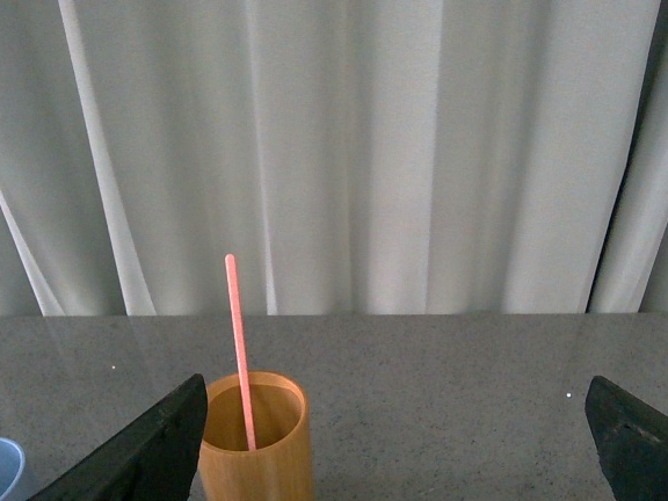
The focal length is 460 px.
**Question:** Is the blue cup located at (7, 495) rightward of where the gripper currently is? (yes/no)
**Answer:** No

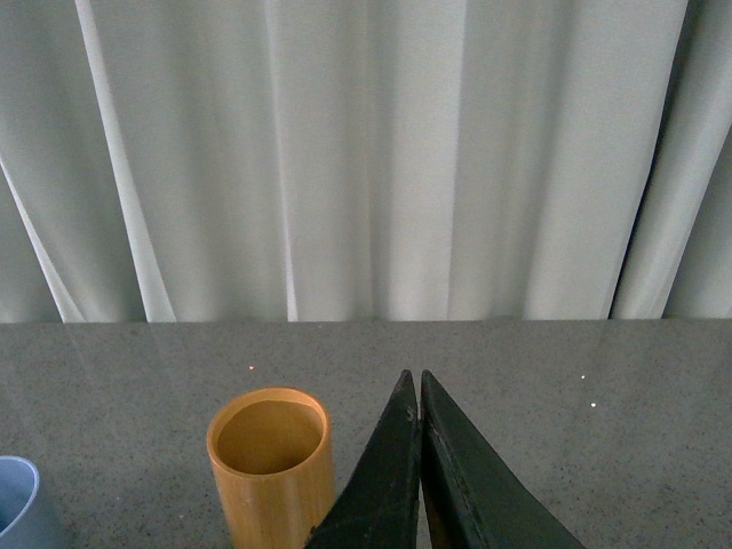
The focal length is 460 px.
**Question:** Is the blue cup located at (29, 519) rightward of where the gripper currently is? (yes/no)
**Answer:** No

